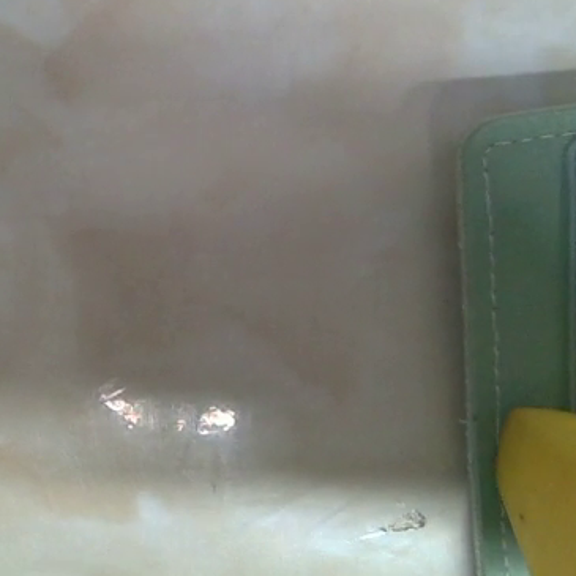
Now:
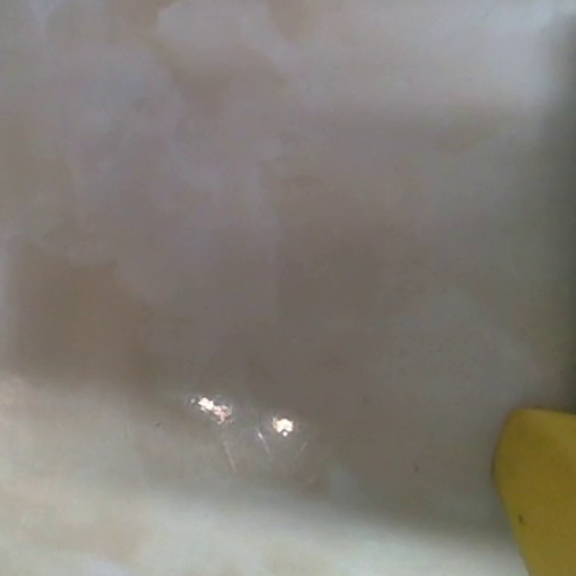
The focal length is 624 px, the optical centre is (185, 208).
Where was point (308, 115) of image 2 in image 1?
[88, 174]
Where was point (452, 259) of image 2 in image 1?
[225, 298]
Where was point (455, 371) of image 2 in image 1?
[237, 397]
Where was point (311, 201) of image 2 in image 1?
[98, 251]
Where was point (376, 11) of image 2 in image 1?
[140, 78]
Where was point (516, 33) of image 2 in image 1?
[261, 97]
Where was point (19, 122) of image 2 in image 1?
out of view
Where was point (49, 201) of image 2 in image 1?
out of view
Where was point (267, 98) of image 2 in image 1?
[50, 159]
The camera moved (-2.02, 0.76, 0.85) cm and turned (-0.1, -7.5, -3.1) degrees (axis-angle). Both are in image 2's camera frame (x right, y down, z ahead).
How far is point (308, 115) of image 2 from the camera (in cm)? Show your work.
In image 1: (88, 174)
Lens distortion: small
Corrected for the turn = (88, 174) rotated by (0.1, 7.5, 3.1) degrees = (172, 170)
Parallax in x = 172 − 308 = -136 px
Pixels from centre = 172 − 185 = -13 px
Depth = (focal length × move right − pixels from centre × move ahead) / parallax = (624 × (-2.02) − (-13) × 0.85) / (-136) = (-1260.48 − (-11.05)) / (-136) = -1249.43 / (-136) = 9.2 cm
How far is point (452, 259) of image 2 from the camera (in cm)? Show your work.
In image 1: (225, 298)
Lens distortion: small
Corrected for the turn = (225, 298) rotated by (0.1, 7.5, 3.1) degrees = (303, 303)
Parallax in x = 303 − 452 = -149 px
Pixels from centre = 303 − 185 = 118 px
Depth = (focal length × move right − pixels from centre × move ahead) / parallax = (624 × (-2.02) − 118 × 0.85) / (-149) = (-1260.48 − 100.3) / (-149) = -1360.78 / (-149) = 9.1 cm
